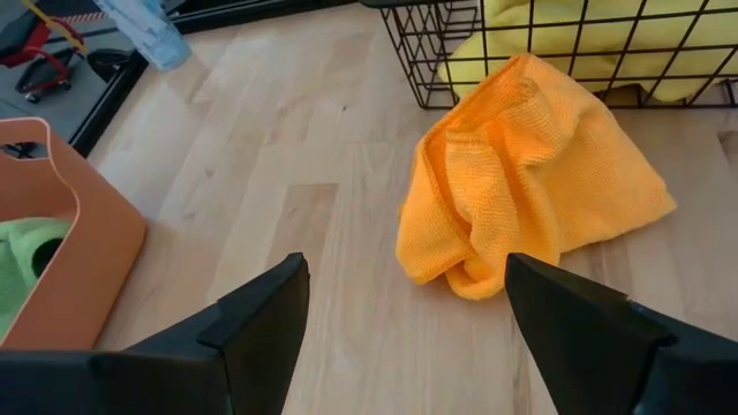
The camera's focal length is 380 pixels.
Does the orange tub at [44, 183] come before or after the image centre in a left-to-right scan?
before
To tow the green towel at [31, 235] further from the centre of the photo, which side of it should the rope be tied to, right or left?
left
